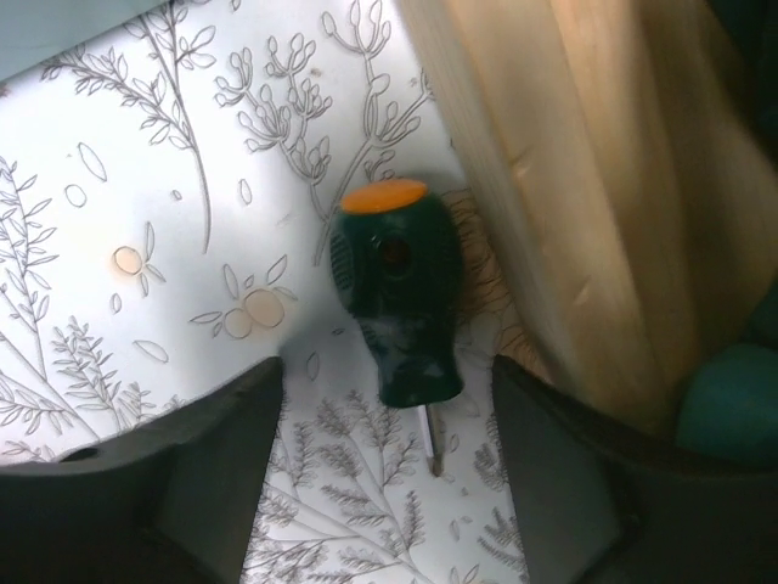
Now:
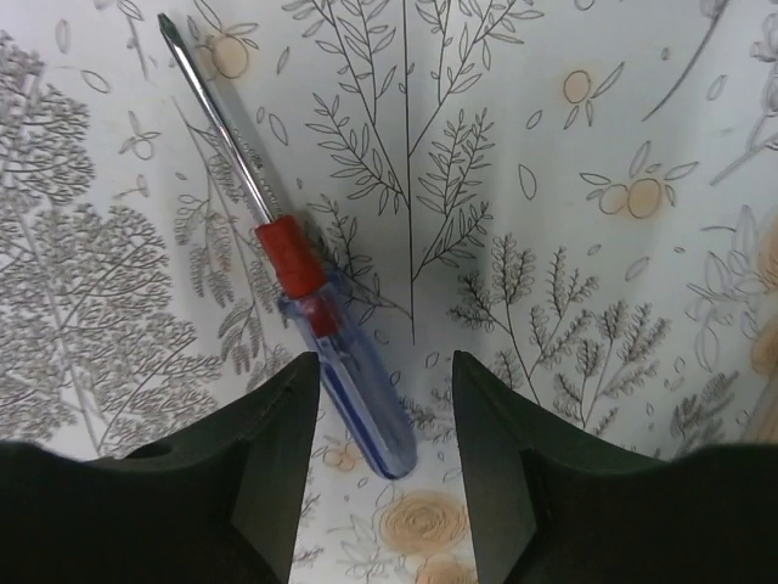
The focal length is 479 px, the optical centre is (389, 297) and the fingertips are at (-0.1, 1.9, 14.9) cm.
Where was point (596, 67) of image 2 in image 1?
[129, 238]
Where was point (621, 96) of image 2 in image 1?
[170, 245]
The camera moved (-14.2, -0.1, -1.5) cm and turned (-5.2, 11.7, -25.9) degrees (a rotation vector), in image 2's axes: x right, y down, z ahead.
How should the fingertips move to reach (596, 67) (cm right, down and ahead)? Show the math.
In image 1: (129, 238)
Lens distortion: small
Corrected for the turn = (129, 238) rotated by (5.2, -11.7, 25.9) degrees = (53, 32)
Shift in x = 53 − 596 = -543 px
Pixels from centre = 53 − 389 = -336 px
Depth = (focal length × move right − pixels from centre × move ahead) / shift = (479 × (-14.2) − (-336) × (-1.5)) / (-543) = (-6801.8 − 504) / (-543) = -7305.8 / (-543) = 13.5 cm
Right of the camera = (x − centre x) × depth / focal length = (596 − 389) × 13.5 / 479 = 5.8 cm
Down from the camera = (y − centre y) × depth / focal length = (67 − 297) × 13.5 / 479 = -6.5 cm
Offset = (right, down, depth) − fingertips = (5.8, -6.5, 13.5) − (-0.1, 1.9, 14.9) = (5.9, -8.4, -1.4) cm
Between the fingers? no
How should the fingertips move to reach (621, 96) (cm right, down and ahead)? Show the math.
In image 1: (170, 245)
Lens distortion: small
Corrected for the turn = (170, 245) rotated by (5.2, -11.7, 25.9) degrees = (98, 65)
Shift in x = 98 − 621 = -523 px
Pixels from centre = 98 − 389 = -291 px
Depth = (focal length × move right − pixels from centre × move ahead) / shift = (479 × (-14.2) − (-291) × (-1.5)) / (-523) = (-6801.8 − 436.5) / (-523) = -7238.3 / (-523) = 13.8 cm
Right of the camera = (x − centre x) × depth / focal length = (621 − 389) × 13.8 / 479 = 6.7 cm
Down from the camera = (y − centre y) × depth / focal length = (96 − 297) × 13.8 / 479 = -5.8 cm
Offset = (right, down, depth) − fingertips = (6.7, -5.8, 13.8) − (-0.1, 1.9, 14.9) = (6.8, -7.7, -1.1) cm
Between the fingers? no
